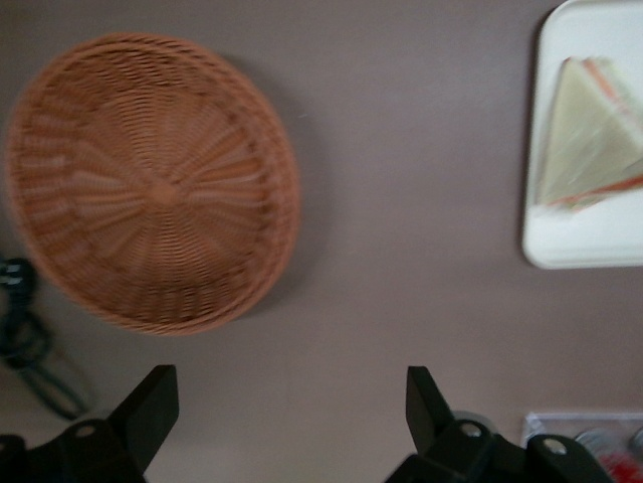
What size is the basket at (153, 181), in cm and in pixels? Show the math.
True size ≈ 28.9 cm
Opposite edges: (101, 37), (205, 329)
Size in the image = √((205 - 101)² + (329 - 37)²) = 310 px
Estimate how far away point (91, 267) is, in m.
0.429
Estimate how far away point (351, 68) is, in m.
0.393
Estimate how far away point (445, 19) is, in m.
0.378
